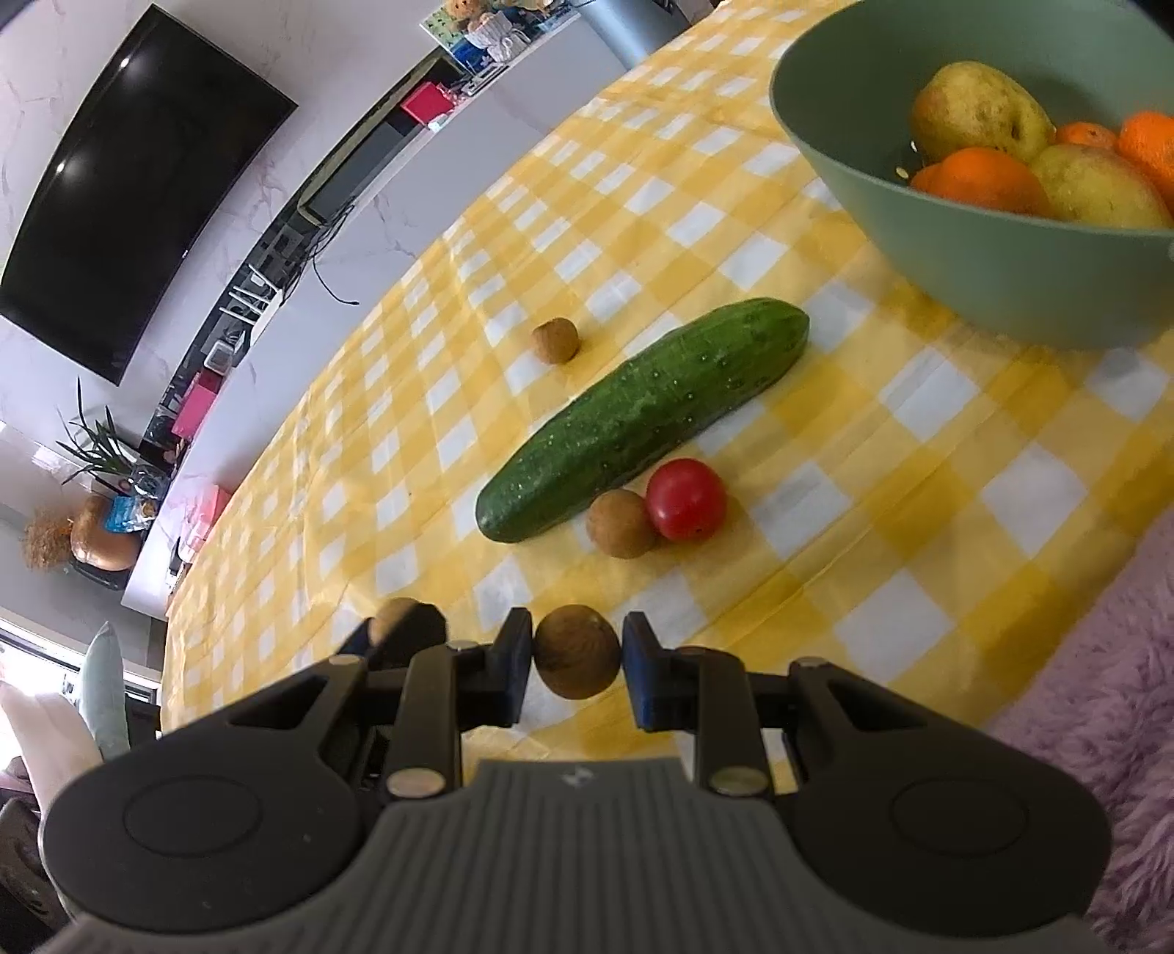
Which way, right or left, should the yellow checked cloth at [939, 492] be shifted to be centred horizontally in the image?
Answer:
left
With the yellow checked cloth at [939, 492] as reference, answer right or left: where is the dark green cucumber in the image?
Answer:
left
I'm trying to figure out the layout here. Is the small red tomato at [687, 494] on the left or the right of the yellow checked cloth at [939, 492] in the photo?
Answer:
left
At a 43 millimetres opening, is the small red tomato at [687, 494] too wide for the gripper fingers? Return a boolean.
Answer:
false
